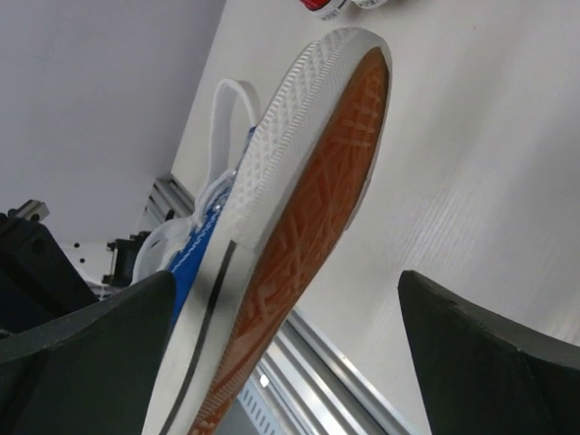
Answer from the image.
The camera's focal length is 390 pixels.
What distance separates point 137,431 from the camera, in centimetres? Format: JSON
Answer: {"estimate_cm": 11.0}
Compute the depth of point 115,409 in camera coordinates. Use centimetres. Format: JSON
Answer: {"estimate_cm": 9.7}
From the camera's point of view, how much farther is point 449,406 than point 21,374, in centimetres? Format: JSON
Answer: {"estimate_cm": 3.7}
